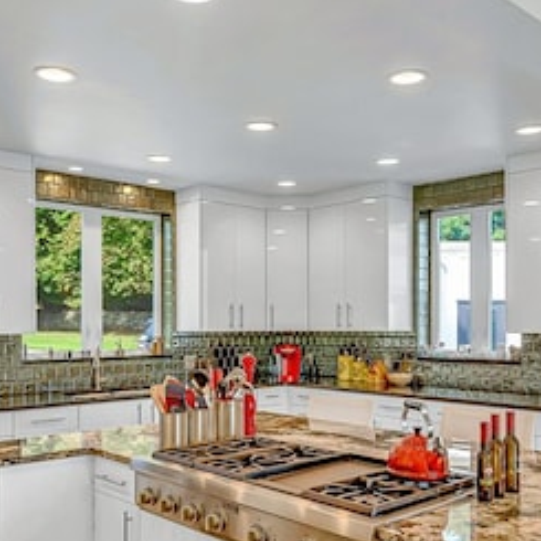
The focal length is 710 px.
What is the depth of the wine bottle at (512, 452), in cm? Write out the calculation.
Opposite edges: (512, 411), (512, 493)
Physical size ≈ 24.7 cm
Size in the image = 493 - 411 = 82 px
Distance from the camera = focal length × physical size / size in the image = 710 × 24.7 / 82 = 213.9 cm
